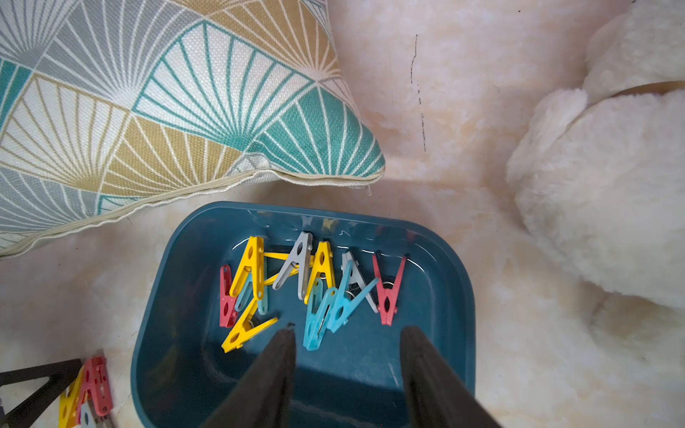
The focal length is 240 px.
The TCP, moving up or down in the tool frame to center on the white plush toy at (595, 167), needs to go 5.0 centimeters up.
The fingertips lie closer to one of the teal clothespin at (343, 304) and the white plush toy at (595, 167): the teal clothespin.
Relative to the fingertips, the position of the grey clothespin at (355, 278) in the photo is higher.
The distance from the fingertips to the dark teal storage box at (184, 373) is 20.5 centimeters.
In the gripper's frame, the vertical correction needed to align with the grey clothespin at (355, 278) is 6.2 centimeters down.
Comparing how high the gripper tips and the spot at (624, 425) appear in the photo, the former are higher.
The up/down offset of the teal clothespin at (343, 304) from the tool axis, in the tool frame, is 7.0 centimeters down.
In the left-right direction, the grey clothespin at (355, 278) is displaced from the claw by 0.9 centimeters to the right.
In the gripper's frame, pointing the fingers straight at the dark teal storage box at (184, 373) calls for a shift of 14.4 centimeters to the left and 12.9 centimeters down.
